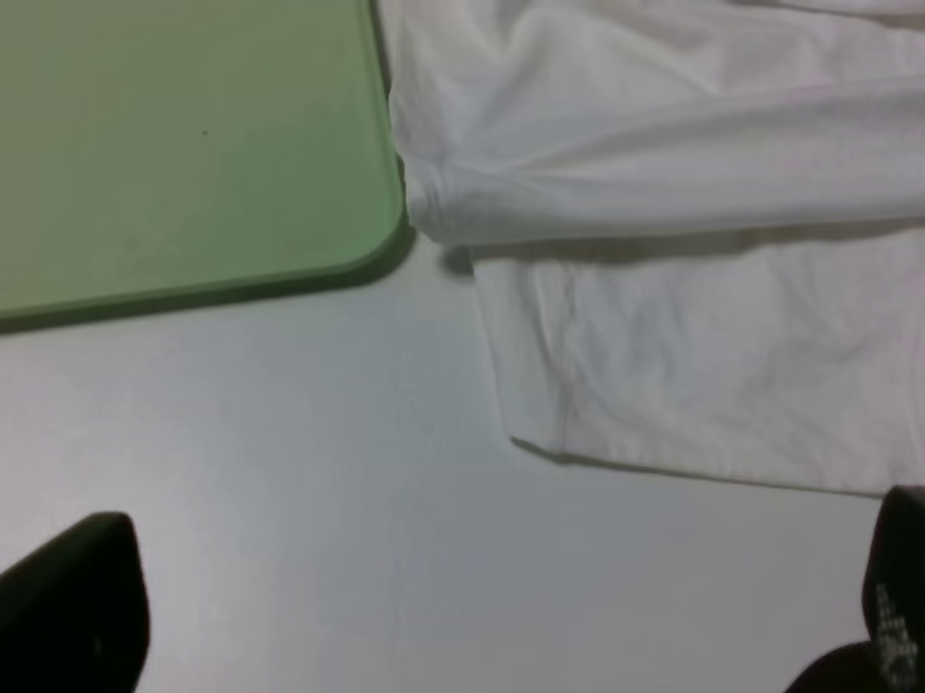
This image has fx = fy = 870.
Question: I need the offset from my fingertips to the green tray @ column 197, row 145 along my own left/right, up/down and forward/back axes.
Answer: Head 11.1cm left, 1.4cm up and 25.5cm forward.

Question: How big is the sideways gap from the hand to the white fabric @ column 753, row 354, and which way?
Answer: 11.0cm right.

